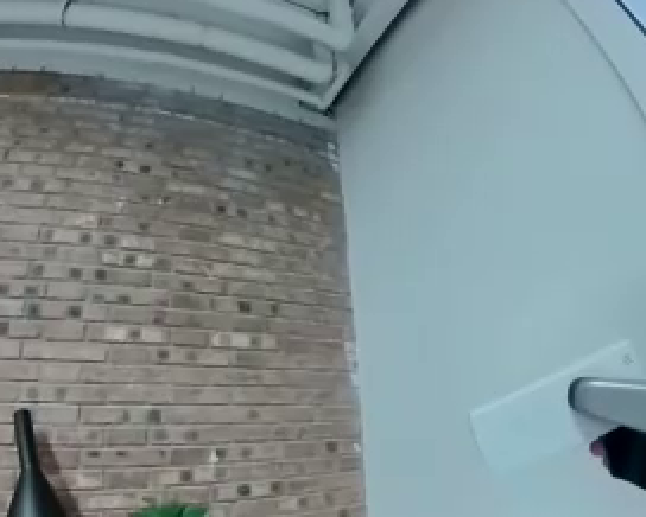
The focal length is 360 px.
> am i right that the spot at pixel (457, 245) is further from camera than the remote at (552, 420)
Yes.
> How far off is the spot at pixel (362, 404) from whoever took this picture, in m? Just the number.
1.210
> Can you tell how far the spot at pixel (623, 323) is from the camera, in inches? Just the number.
23.5
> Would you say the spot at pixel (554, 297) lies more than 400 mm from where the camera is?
Yes.
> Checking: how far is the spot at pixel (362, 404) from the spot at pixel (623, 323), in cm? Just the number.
87.0
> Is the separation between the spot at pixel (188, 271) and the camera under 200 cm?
Yes.
